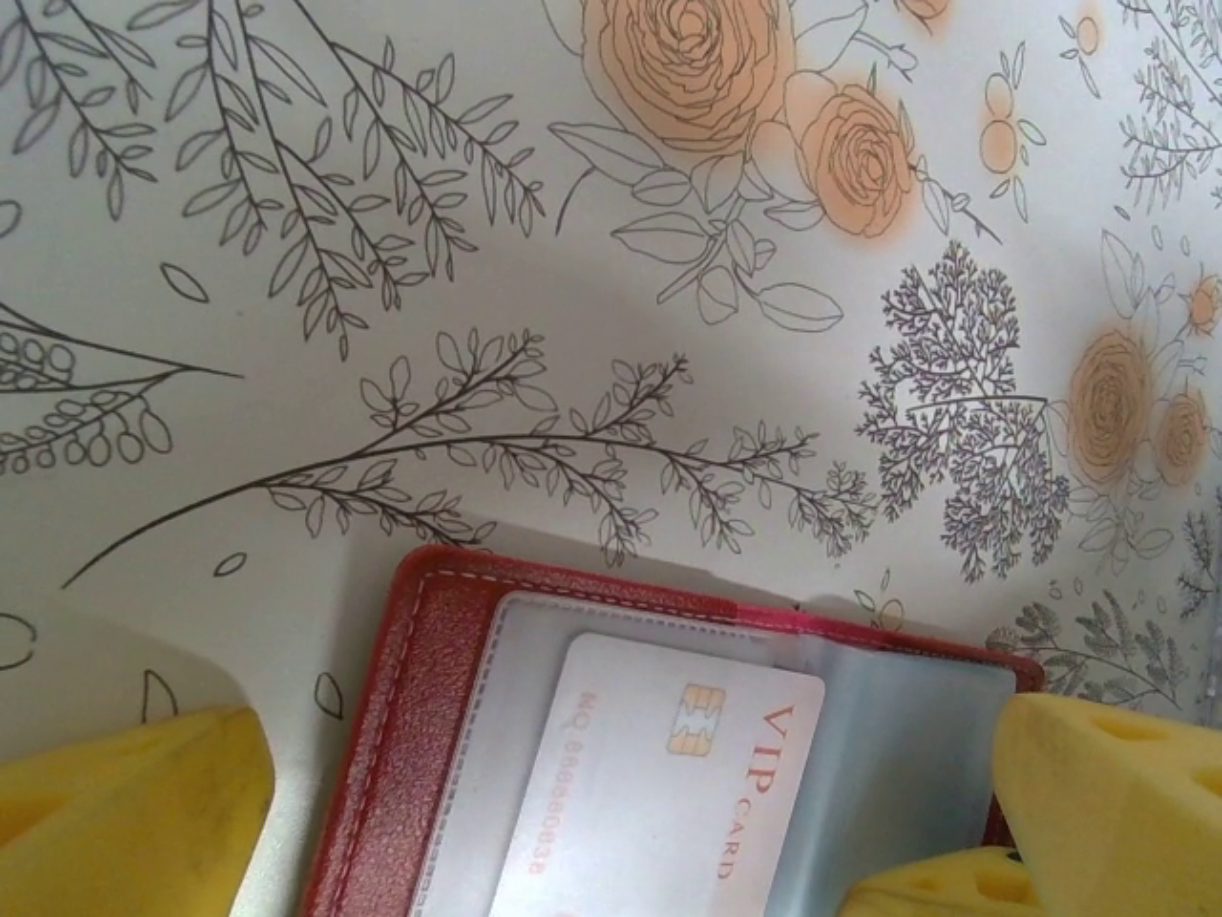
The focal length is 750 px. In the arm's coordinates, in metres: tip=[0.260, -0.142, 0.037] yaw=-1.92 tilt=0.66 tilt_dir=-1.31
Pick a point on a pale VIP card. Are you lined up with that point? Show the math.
Pale VIP card: pixel (673, 753)
Spot straight below the gripper: (557, 679)
Offset right in the image: about 0.020 m
Offset up in the image: about -0.017 m
Image right, in the arm's axes = (cos(yaw), sin(yaw)) = (cos(-1.92), sin(-1.92)) = (-0.342, -0.940)
Image up, in the arm's axes = (-sin(yaw), cos(yaw)) = (0.940, -0.342)
Move = offset right * image right + offset up * image up = 0.020 * (-0.342, -0.940) + (-0.017) * (0.940, -0.342) = (-0.023, -0.013) m
New position = tip + move = (0.260, -0.142) + (-0.023, -0.013) = (0.237, -0.155) m
Distance to move = sqrt((-0.023)^2 + (-0.013)^2) = 0.026 m
Lined up (within 0.02 m)? 0.026 >= 0.02, so no
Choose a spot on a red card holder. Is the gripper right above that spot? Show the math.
Red card holder: pixel (447, 591)
Spot straight below the gripper: (557, 679)
Offset right in the image: about -0.015 m
Offset up in the image: about 0.016 m
Image right, in the arm's axes = (cos(yaw), sin(yaw)) = (cos(-1.92), sin(-1.92)) = (-0.342, -0.940)
Image up, in the arm's axes = (-sin(yaw), cos(yaw)) = (0.940, -0.342)
Move = offset right * image right + offset up * image up = -0.015 * (-0.342, -0.940) + 0.016 * (0.940, -0.342) = (0.020, 0.009) m
New position = tip + move = (0.260, -0.142) + (0.020, 0.009) = (0.280, -0.133) m
Distance to move = sqrt(0.020^2 + 0.009^2) = 0.022 m
Lined up (within 0.02 m)? 0.022 >= 0.02, so no
